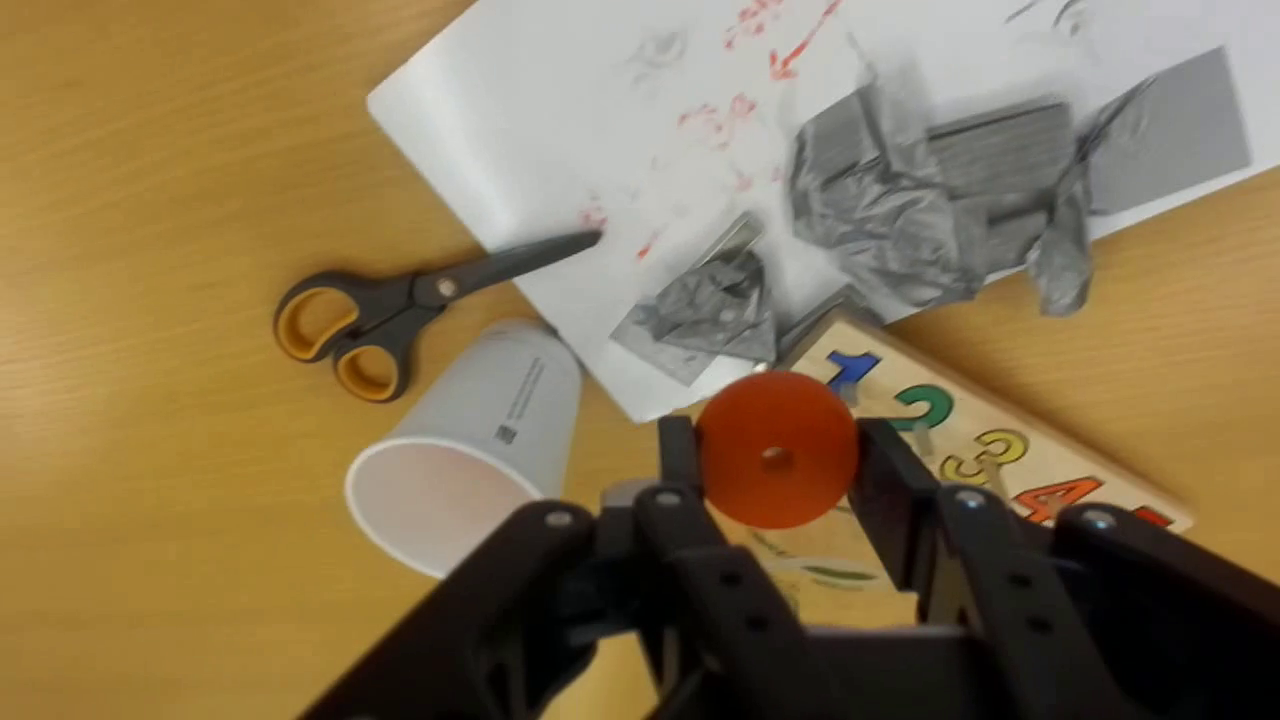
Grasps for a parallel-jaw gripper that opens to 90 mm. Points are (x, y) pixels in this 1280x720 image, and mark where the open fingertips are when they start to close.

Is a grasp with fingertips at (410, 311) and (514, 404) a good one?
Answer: No

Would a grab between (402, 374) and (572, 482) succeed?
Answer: Yes

